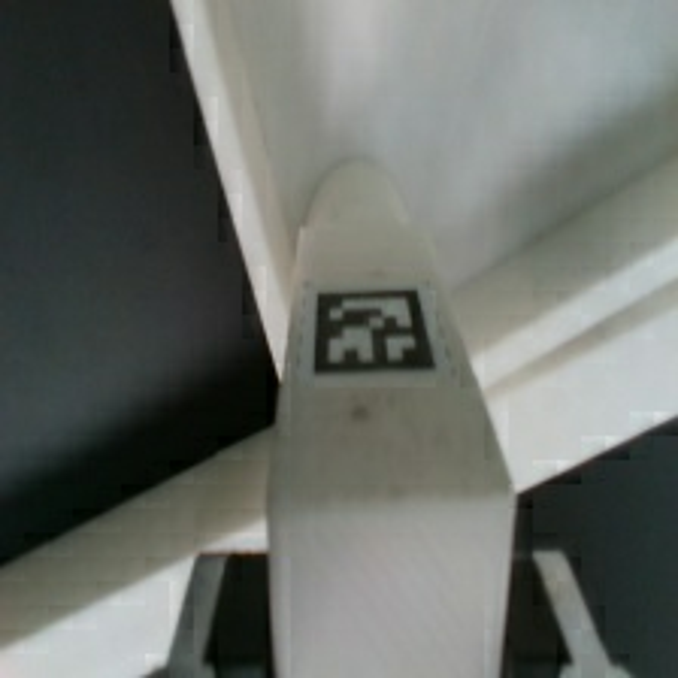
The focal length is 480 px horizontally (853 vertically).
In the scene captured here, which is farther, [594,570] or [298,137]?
[594,570]

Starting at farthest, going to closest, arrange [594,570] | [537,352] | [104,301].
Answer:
[594,570] > [104,301] > [537,352]

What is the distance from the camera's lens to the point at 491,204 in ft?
0.48

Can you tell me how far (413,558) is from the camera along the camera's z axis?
65 millimetres

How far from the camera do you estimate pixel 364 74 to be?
137mm

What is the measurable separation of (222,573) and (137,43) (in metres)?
0.09

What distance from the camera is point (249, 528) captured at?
0.467 feet

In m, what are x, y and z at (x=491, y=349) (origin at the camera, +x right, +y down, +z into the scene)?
(0.041, 0.002, 0.132)

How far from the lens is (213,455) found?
17.0cm

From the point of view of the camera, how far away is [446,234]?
14.9 centimetres

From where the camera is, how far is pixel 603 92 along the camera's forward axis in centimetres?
14.0

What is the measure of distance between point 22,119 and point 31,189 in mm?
12

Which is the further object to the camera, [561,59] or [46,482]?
[46,482]

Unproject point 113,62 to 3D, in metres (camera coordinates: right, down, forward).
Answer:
(-0.065, -0.043, 0.136)

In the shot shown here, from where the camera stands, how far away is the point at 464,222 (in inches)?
5.83

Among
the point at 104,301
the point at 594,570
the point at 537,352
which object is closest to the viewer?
the point at 537,352

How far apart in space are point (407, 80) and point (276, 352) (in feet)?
0.19

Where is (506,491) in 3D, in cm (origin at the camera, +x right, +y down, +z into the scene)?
(2.2, 1.2, 6.4)

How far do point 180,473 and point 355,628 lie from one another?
0.392 ft

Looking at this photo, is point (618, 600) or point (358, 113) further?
point (618, 600)

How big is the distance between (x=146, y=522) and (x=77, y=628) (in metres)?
0.03

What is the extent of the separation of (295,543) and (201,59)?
7.2cm

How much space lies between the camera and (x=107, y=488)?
17.3 cm
